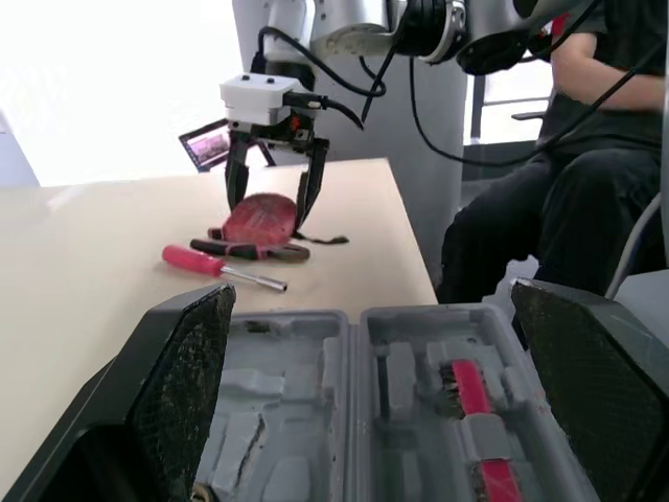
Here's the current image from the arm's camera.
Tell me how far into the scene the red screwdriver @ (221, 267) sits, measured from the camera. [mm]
442 mm
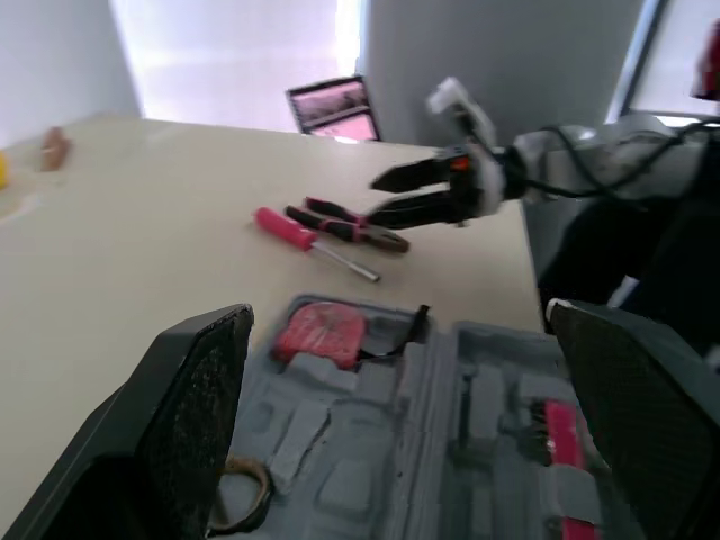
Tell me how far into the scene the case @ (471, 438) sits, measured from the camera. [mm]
257 mm
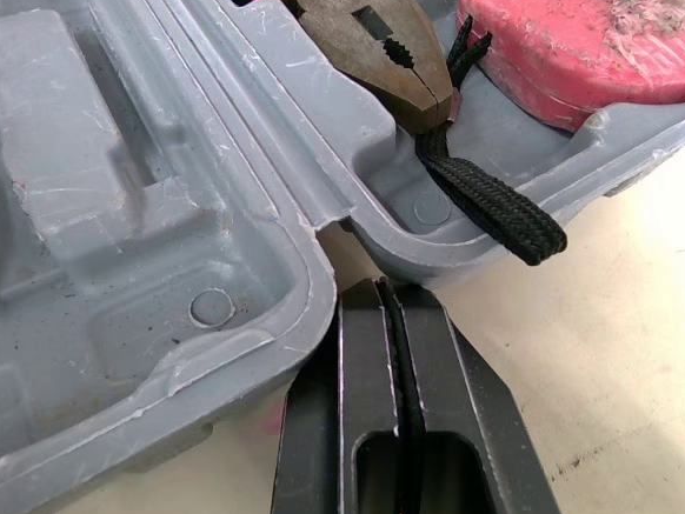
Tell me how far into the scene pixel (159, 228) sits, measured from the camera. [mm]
95 mm
